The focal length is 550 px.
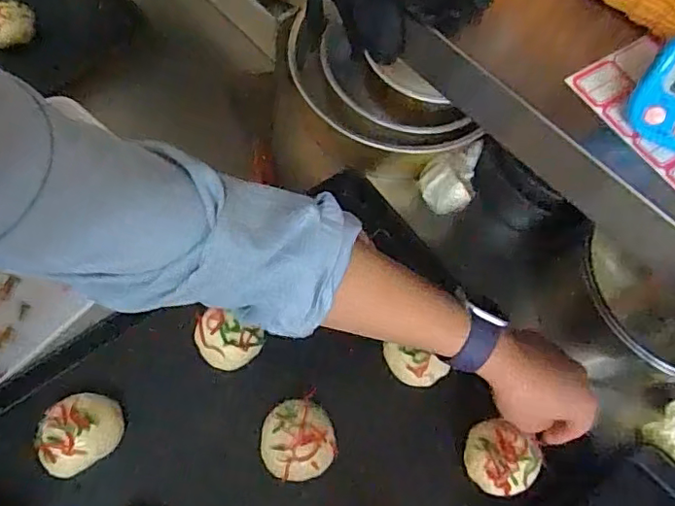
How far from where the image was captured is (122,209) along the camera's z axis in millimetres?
268

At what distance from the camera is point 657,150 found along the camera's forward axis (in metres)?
0.321

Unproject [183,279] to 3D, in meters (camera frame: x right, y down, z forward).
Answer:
(-0.088, 0.014, 0.311)

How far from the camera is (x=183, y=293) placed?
1.054 ft

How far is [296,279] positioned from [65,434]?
282 mm

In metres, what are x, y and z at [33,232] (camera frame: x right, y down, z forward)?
(-0.139, -0.010, 0.247)

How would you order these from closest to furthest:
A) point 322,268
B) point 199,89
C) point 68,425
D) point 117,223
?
point 117,223, point 322,268, point 68,425, point 199,89

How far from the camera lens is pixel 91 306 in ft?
1.828

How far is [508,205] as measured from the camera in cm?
63.2

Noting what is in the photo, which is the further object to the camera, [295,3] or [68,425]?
[295,3]

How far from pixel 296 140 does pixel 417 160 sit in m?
0.196

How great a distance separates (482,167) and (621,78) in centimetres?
27.7

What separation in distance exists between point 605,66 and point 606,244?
12.12 inches

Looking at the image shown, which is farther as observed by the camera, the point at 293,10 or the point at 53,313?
the point at 293,10

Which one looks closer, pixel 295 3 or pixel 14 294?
pixel 14 294

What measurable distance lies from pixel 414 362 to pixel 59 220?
0.385 m

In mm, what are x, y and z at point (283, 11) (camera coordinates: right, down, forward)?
(-66, -293, 646)

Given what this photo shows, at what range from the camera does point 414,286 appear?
41.8 cm

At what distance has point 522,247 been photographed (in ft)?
2.143

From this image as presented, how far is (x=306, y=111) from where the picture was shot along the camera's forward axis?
0.722m

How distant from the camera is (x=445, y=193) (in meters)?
0.608

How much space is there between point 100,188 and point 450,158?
0.447 metres

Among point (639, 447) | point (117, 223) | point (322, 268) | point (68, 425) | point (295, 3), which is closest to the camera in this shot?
point (117, 223)
